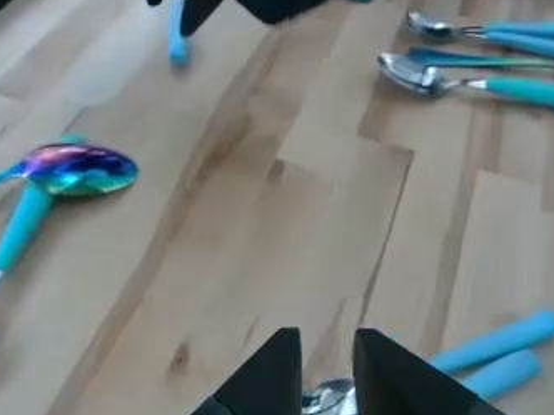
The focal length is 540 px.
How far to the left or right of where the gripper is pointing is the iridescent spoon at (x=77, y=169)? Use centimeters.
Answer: 14 centimeters left
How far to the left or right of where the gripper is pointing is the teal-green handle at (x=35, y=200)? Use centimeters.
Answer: 16 centimeters left
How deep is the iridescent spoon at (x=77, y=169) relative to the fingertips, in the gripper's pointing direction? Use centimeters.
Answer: ~23 centimeters
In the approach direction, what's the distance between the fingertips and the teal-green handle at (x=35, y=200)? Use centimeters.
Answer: ~22 centimeters
